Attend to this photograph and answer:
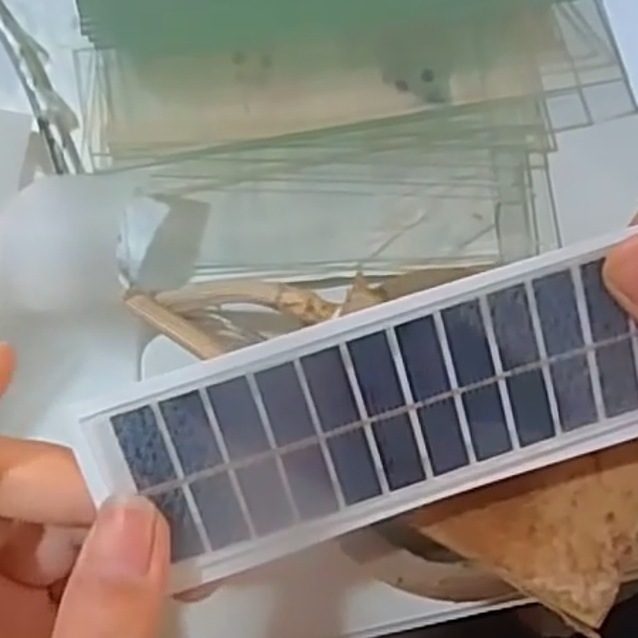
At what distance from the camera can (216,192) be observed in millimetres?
274

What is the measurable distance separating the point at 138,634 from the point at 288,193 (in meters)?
0.142

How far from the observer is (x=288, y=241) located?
0.912ft

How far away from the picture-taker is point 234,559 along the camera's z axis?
0.202 metres

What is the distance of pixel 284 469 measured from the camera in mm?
195

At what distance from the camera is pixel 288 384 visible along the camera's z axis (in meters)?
0.188

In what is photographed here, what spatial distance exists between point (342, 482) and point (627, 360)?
0.070 metres

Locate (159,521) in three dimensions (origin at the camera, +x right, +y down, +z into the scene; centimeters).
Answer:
(-3.4, 4.3, 18.9)

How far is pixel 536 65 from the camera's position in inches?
11.41

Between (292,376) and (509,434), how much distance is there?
0.173ft

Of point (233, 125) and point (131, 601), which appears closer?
point (131, 601)

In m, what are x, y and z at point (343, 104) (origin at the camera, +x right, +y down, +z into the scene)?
(0.008, -0.070, 0.279)

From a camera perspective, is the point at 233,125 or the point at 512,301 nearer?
the point at 512,301

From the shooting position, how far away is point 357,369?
7.44 inches

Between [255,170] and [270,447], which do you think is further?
[255,170]

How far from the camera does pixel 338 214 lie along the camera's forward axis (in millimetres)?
279

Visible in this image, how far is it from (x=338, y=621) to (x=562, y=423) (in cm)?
11.2

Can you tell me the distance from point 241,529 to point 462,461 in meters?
0.053

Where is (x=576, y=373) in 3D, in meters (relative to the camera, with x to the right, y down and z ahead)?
(0.058, 0.012, 0.197)

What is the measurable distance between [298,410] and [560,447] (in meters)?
0.063

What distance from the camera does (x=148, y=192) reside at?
0.276 m

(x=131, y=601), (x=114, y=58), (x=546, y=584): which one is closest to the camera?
(x=131, y=601)

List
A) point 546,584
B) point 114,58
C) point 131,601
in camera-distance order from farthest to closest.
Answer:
1. point 114,58
2. point 546,584
3. point 131,601
